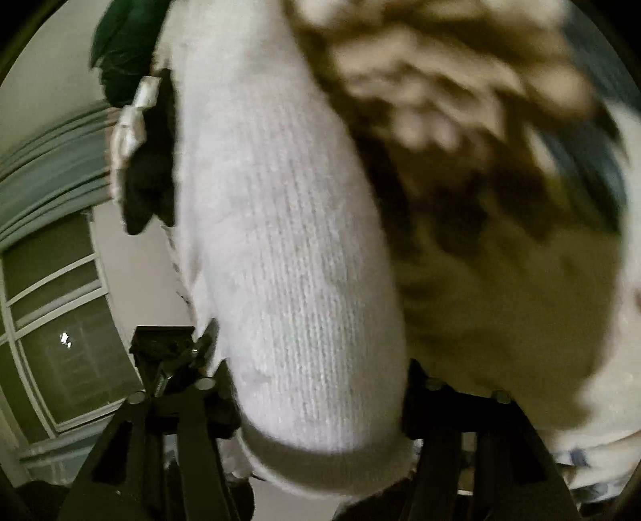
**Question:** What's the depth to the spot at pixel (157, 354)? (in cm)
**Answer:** 21.2 cm

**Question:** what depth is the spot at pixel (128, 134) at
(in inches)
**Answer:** 12.3 in

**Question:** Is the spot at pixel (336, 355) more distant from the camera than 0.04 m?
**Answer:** yes

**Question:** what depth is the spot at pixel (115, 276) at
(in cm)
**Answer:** 118.4 cm

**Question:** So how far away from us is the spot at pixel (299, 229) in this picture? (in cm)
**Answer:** 7.5 cm

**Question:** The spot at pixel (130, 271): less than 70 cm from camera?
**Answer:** no

